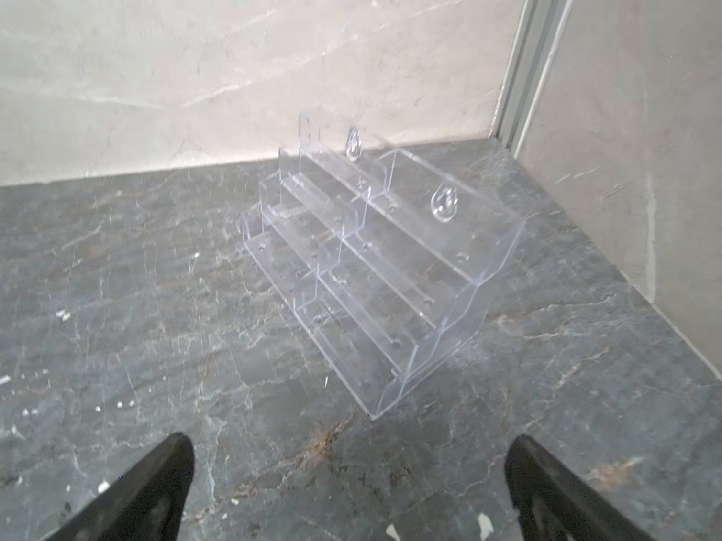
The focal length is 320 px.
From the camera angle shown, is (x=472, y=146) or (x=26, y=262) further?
(x=472, y=146)

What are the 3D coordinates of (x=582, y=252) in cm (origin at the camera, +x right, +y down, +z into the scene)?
(20.0, -1.5, 29.8)

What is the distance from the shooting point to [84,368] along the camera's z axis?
0.227 metres

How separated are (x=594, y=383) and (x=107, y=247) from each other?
0.424 m

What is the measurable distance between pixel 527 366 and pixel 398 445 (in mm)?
104

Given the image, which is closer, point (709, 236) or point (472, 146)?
point (709, 236)

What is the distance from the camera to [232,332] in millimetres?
245

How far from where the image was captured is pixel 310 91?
1.317 ft

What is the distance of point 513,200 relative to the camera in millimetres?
349

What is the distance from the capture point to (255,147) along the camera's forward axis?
0.430 metres

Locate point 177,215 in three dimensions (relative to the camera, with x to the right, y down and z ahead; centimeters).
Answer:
(-19.9, -5.5, 34.0)

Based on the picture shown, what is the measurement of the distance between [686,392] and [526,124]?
1.156 ft

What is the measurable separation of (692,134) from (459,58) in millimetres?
249

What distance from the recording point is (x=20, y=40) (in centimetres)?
32.1

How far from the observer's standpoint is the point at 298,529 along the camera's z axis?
169 millimetres

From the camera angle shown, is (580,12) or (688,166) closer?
(688,166)

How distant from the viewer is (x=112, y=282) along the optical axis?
279mm
